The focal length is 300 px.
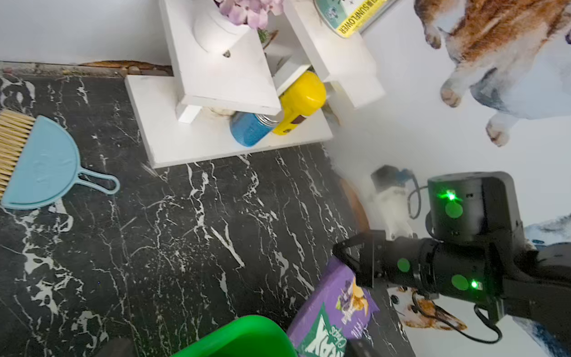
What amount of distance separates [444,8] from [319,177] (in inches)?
14.56

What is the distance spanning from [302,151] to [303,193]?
10.1 centimetres

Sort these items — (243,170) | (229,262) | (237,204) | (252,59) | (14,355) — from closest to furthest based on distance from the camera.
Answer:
(14,355), (252,59), (229,262), (237,204), (243,170)

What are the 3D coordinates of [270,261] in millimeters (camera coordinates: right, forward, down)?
(-31, 525, 135)

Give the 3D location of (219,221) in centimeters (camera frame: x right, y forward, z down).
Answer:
(-11.2, 48.6, 6.6)

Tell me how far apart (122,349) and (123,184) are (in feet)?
1.22

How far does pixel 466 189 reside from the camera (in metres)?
0.36

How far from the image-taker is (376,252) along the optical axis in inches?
17.56

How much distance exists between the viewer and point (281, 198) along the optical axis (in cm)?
59.9

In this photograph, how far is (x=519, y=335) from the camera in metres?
0.61

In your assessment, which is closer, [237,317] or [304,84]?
[237,317]

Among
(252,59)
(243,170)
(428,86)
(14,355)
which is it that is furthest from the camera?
(428,86)

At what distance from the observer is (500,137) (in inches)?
23.19

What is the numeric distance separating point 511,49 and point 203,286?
23.94 inches

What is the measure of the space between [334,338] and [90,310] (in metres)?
0.36

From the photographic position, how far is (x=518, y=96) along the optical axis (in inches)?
22.20

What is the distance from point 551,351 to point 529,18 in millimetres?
512

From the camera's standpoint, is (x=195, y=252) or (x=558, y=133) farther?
(x=558, y=133)

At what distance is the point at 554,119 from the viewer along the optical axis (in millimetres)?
539

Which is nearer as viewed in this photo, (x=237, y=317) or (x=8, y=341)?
(x=8, y=341)

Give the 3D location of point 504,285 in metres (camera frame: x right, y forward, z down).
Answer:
(0.215, 0.341, 0.101)

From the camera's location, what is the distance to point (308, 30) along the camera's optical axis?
0.42 metres

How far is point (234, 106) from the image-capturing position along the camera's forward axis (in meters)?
0.38
